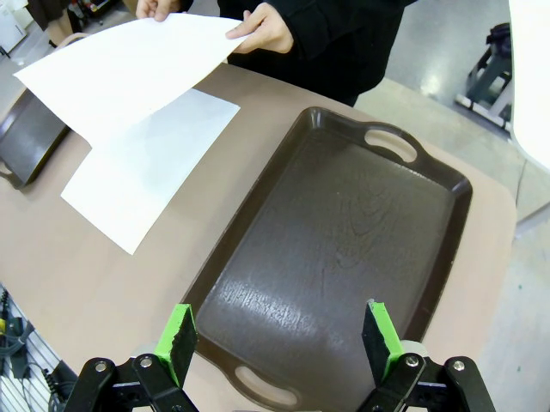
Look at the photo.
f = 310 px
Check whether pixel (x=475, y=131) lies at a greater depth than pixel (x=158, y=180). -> Yep.
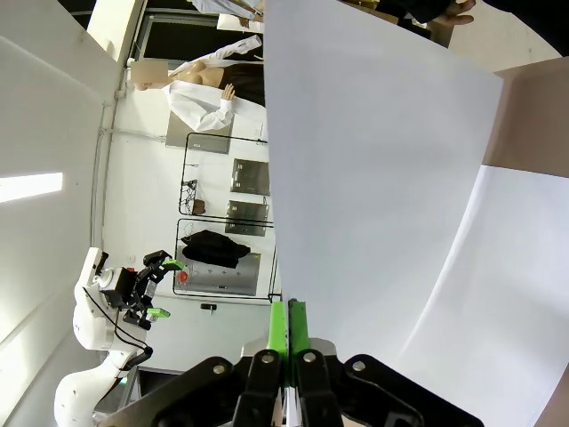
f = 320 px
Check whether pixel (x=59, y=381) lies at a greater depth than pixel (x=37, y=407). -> Yep.
